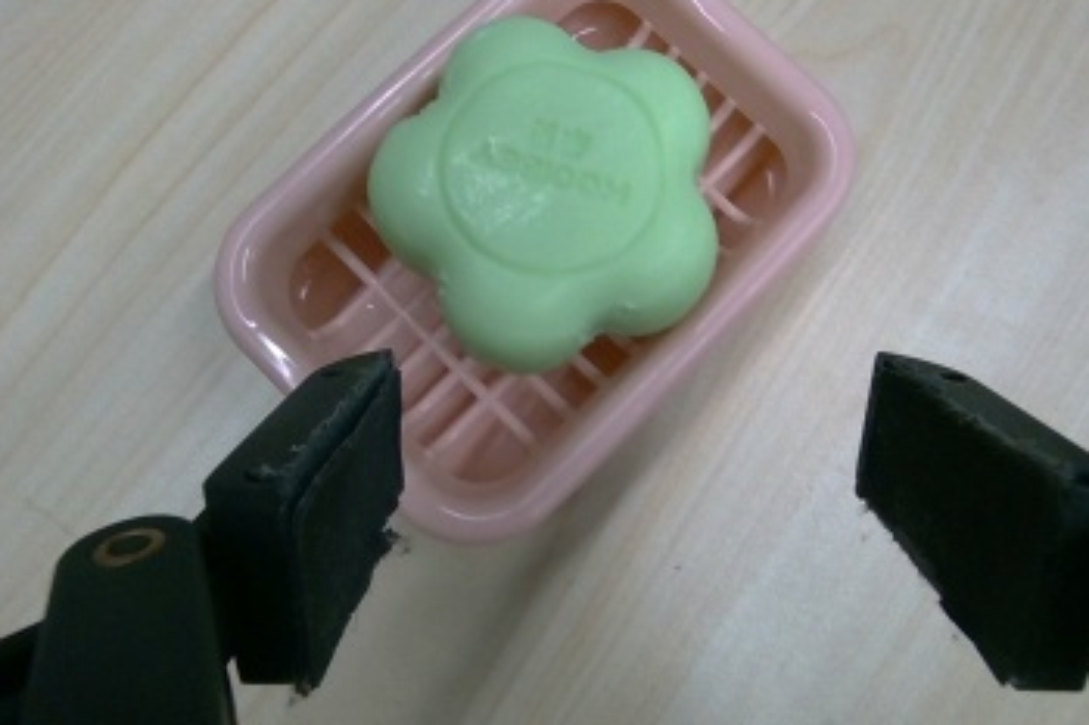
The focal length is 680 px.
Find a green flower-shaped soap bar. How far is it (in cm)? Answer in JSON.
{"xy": [536, 203], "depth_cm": 11.6}
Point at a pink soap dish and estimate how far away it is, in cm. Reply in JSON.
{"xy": [511, 437], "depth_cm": 14.6}
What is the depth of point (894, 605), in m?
0.160
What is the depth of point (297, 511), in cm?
6.7
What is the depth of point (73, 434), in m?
0.158
